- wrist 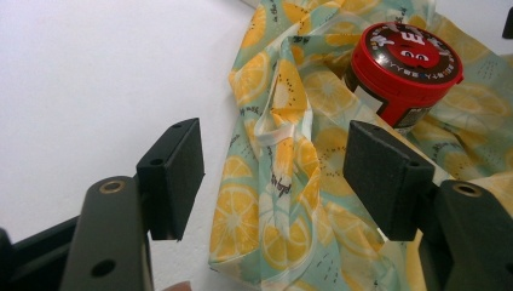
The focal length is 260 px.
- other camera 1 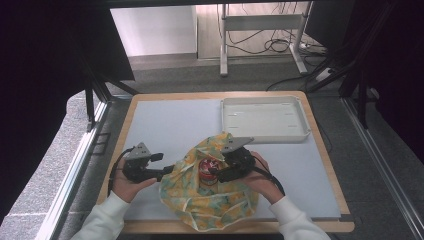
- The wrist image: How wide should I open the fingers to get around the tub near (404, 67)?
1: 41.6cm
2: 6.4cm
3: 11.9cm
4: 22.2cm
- 2
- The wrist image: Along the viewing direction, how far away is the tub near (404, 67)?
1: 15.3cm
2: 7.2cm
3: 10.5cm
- 1
